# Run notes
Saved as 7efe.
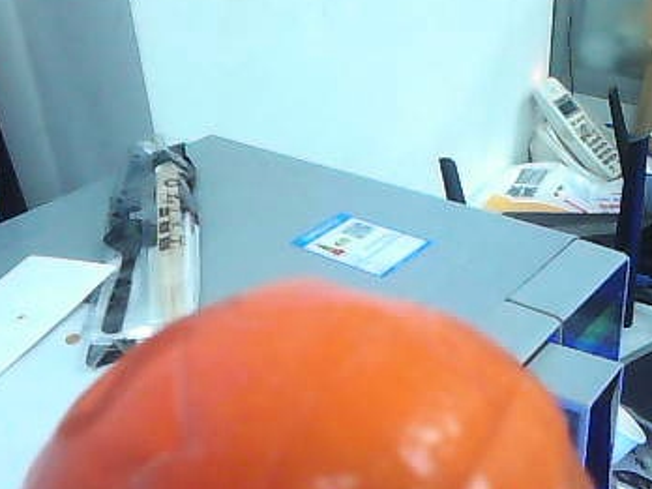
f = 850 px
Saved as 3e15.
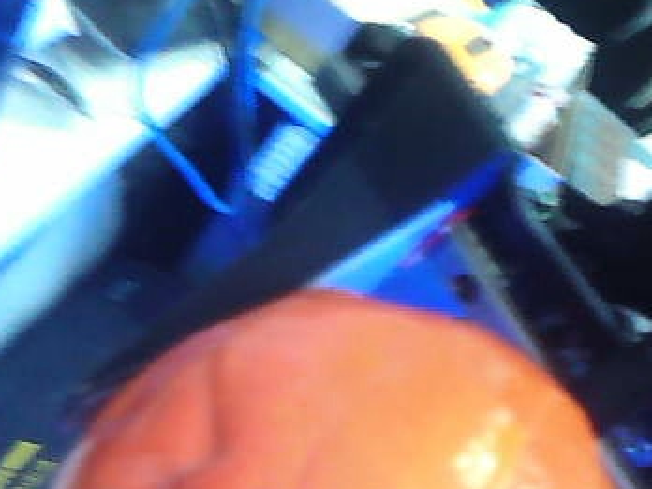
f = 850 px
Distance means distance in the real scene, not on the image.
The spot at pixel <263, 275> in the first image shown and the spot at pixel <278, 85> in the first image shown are 37.6 centimeters apart.
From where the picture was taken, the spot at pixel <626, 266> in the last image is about 15.8 centimeters away.
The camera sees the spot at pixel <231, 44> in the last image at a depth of 67.3 centimeters.
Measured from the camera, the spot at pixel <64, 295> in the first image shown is 42.0 centimeters away.
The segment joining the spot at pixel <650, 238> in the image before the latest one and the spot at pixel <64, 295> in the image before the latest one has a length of 56.8 centimeters.
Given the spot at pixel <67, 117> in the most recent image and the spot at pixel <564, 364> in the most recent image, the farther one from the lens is the spot at pixel <67, 117> in the most recent image.
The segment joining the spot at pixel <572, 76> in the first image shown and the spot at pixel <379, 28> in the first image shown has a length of 51.9 centimeters.
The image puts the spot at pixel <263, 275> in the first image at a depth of 44.0 centimeters.
